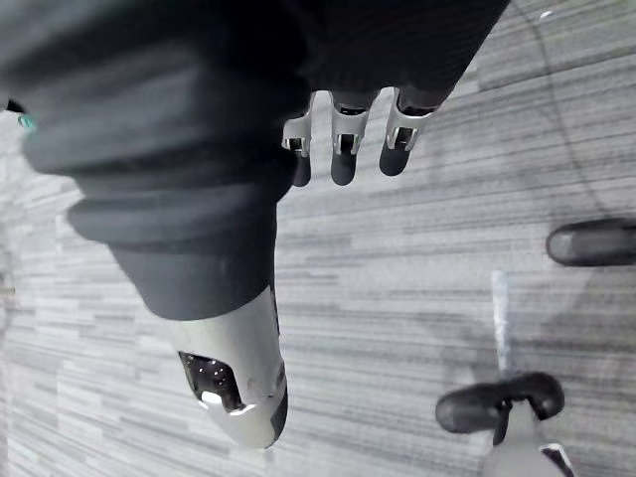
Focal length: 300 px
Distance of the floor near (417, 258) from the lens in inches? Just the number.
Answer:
22.7
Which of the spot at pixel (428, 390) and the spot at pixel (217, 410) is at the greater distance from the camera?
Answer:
spot at pixel (428, 390)
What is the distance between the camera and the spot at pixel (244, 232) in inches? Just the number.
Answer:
2.1
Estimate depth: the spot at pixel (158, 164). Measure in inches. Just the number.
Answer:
1.8
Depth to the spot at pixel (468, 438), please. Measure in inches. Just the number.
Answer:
20.4
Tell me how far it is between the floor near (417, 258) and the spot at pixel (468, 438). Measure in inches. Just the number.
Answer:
12.7
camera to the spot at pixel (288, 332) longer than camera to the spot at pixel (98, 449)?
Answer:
Nope
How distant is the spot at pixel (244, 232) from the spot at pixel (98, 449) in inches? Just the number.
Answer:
53.7
